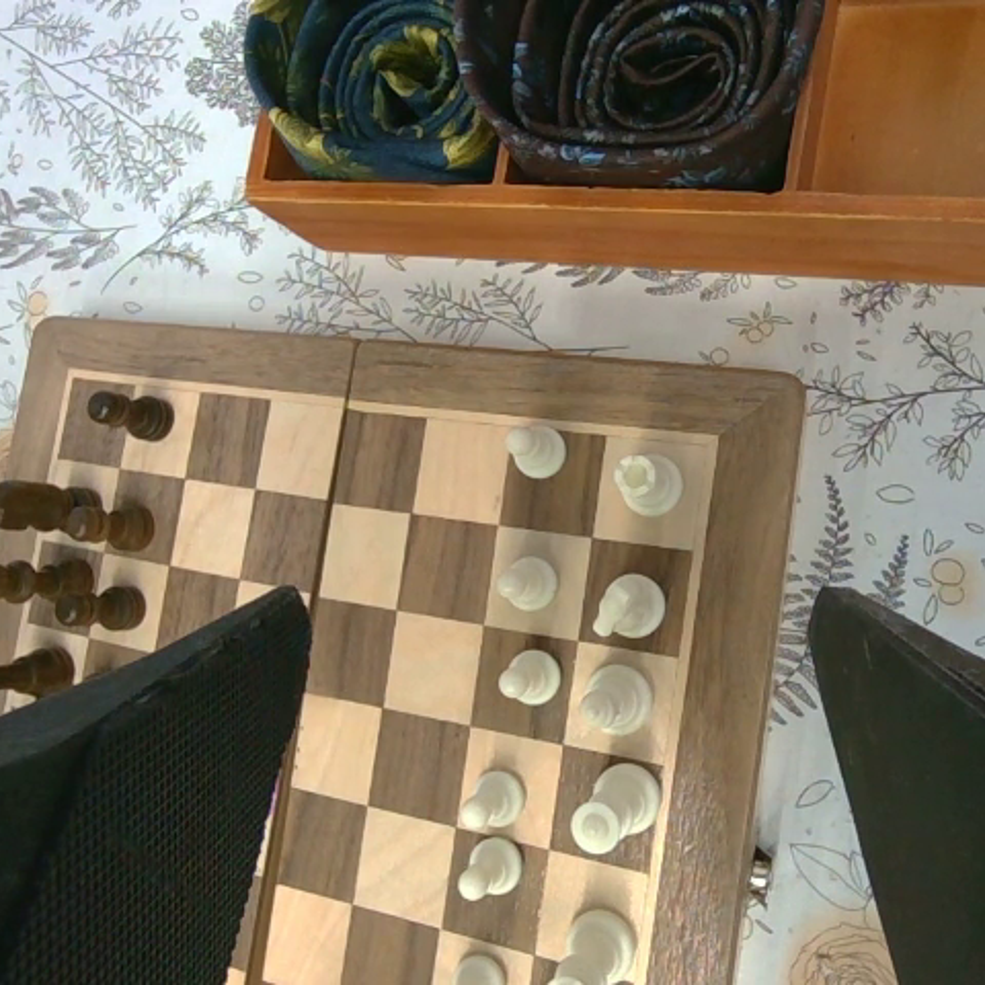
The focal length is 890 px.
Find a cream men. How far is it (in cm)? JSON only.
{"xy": [616, 698], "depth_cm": 25.0}
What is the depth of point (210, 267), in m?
0.34
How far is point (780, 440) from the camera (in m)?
0.25
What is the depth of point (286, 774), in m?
0.28
